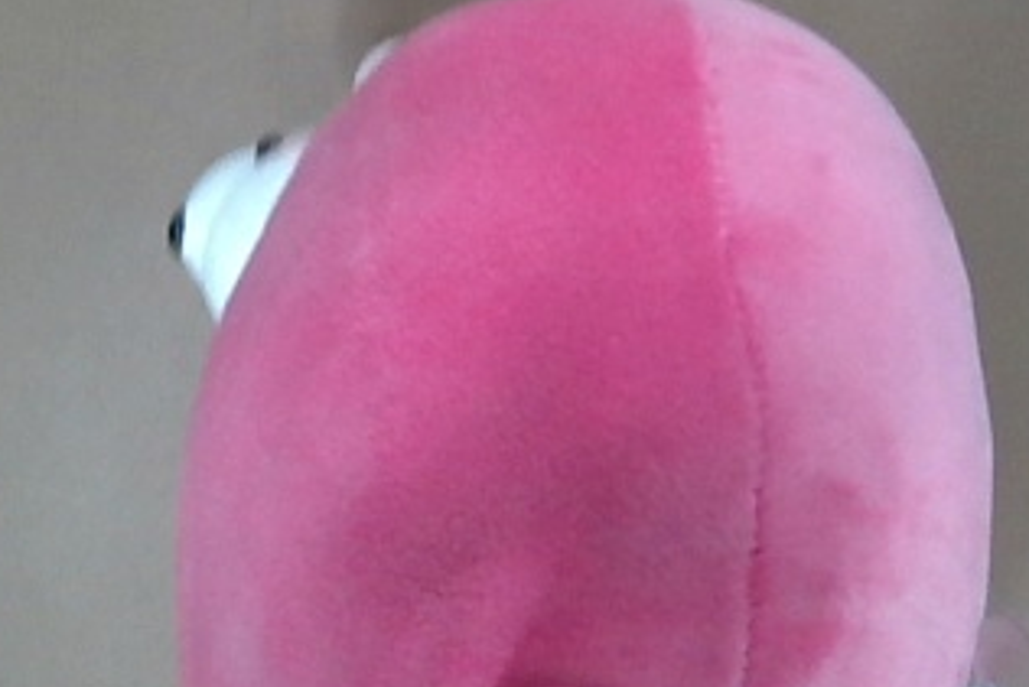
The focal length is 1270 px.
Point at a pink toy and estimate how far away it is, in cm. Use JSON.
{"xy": [587, 454], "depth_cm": 16.1}
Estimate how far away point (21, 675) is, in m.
0.727
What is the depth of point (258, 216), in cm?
42.2
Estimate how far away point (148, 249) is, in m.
0.594
